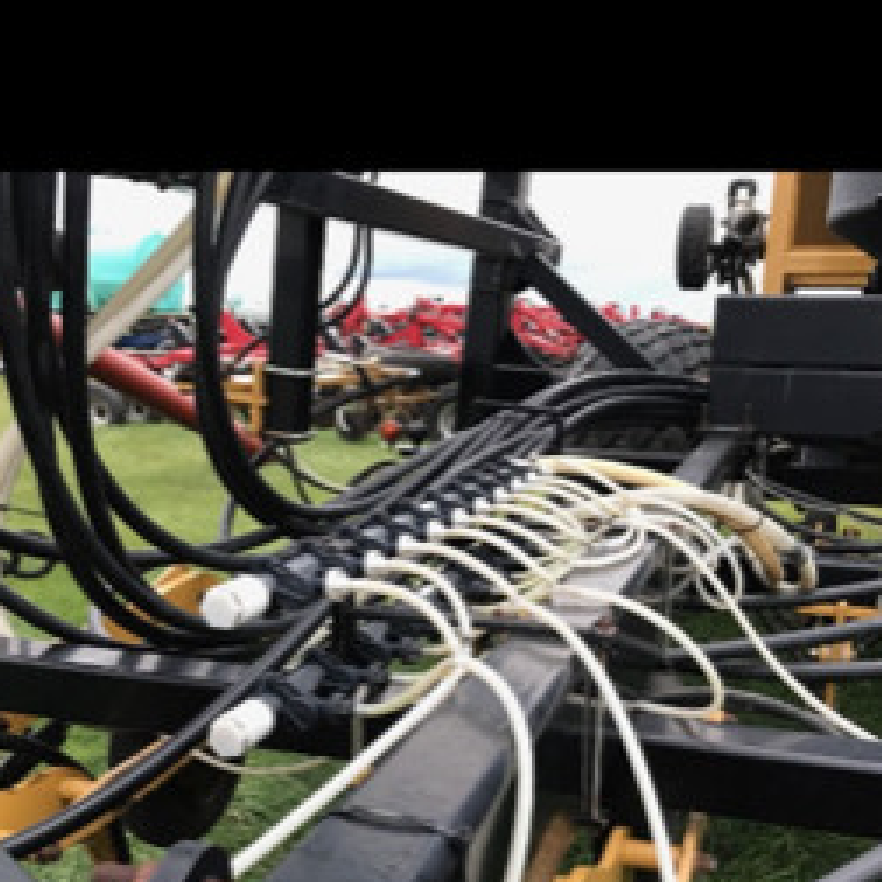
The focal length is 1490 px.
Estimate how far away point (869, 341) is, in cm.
287.7
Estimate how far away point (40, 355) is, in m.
1.688
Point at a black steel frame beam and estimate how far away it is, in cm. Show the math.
Pixel: (404, 211)
Endpoints: (271, 183), (551, 246)
Span in pixels = √((551 - 271)² + (246 - 183)²) = 287 px
Actual span ≈ 55.3 cm
Distance = focal length × actual span / span in pixels = 1490 × 55.3 / 287 = 287.1 cm
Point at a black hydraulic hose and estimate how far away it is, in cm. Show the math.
Pixel: (71, 400)
Endpoints: (8, 173), (127, 631)
Span in pixels = √((127 - 8)² + (631 - 173)²) = 473 px
Actual span ≈ 54.2 cm
Distance = focal length × actual span / span in pixels = 1490 × 54.2 / 473 = 170.7 cm
